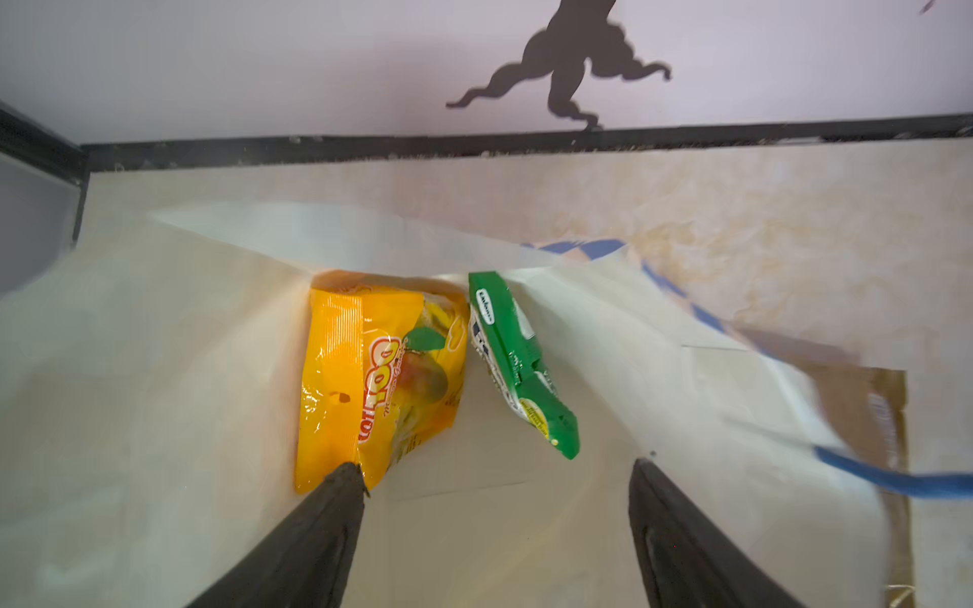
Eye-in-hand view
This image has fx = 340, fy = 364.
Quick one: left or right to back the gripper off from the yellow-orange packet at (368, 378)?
Right.
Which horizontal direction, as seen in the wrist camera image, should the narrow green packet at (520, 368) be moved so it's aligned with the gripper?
Left.
